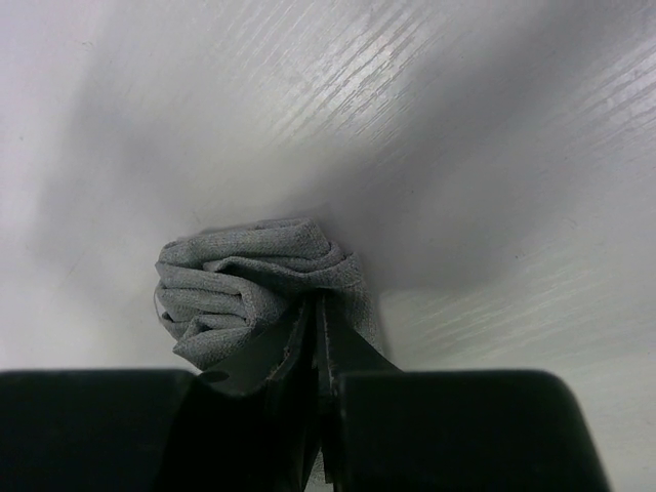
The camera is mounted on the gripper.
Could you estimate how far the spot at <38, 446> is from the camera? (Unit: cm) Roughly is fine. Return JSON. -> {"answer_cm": 3}
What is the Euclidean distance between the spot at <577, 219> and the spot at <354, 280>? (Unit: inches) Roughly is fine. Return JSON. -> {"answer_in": 3}
